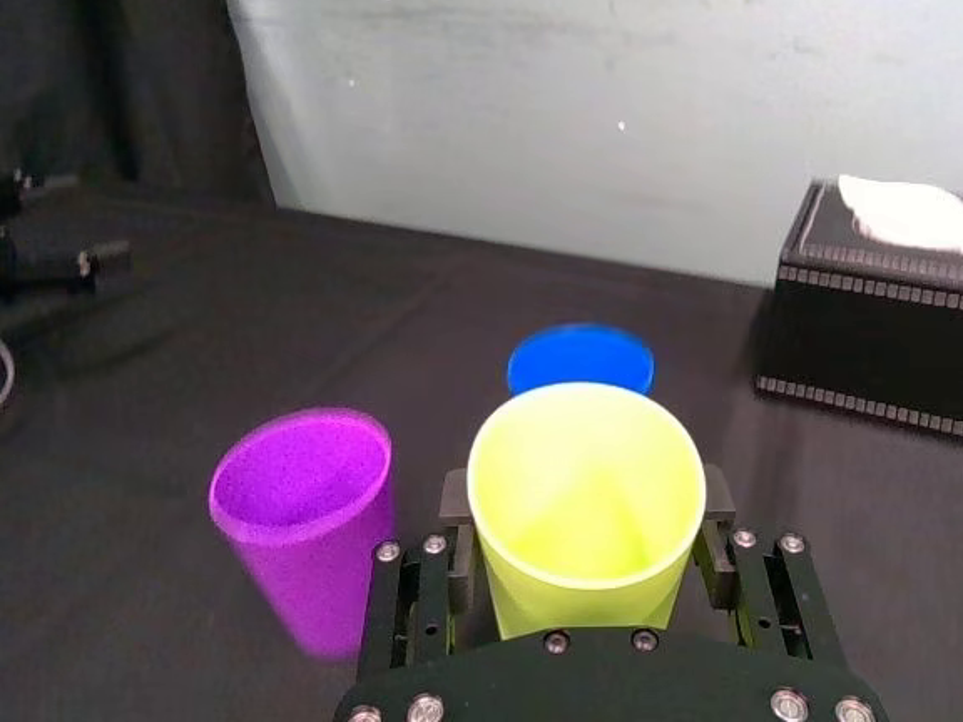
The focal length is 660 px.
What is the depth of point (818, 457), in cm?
35.2
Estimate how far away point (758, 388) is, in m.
0.39
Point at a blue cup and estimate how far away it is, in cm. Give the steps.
Position in the image: (579, 363)
Opposite edges: (509, 360), (654, 360)
Size in pixels = 654 - 509 = 145 px
Actual size ≈ 6.4 cm
Distance = focal length × actual size / size in pixels = 660 × 6.4 / 145 = 29.1 cm
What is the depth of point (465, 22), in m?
0.80
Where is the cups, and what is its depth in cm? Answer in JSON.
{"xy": [587, 488], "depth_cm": 18.9}
